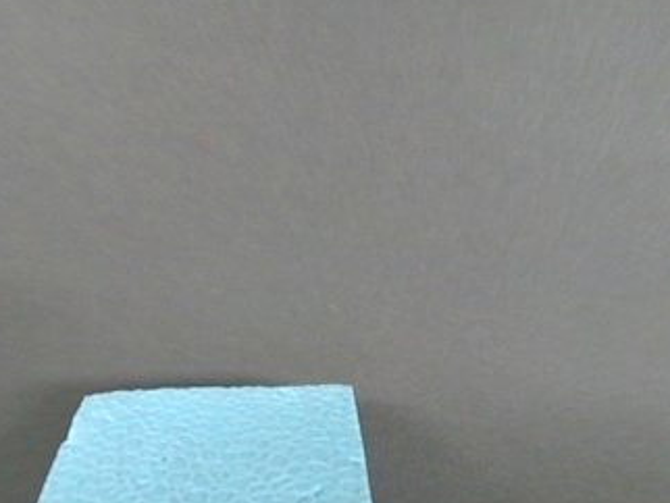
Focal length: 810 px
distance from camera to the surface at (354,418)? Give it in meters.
0.164 m
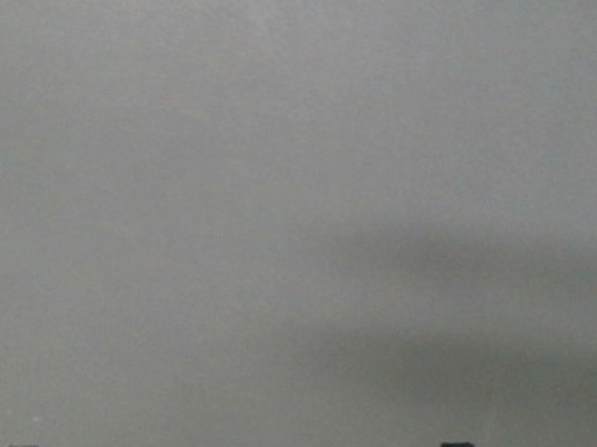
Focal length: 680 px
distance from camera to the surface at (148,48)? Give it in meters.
0.497 m
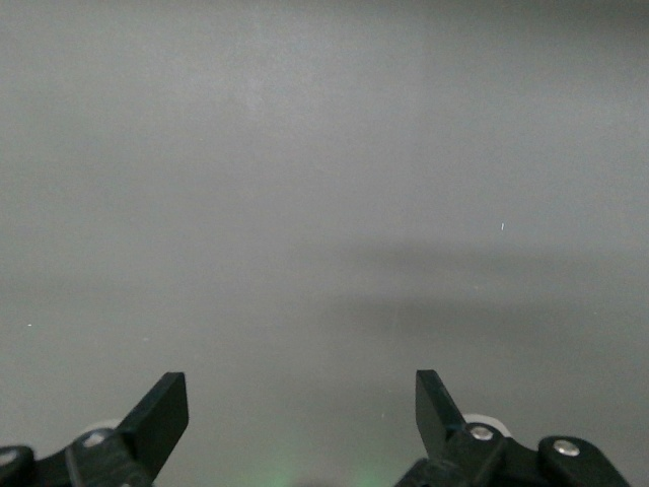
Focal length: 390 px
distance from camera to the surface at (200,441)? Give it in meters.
0.644 m
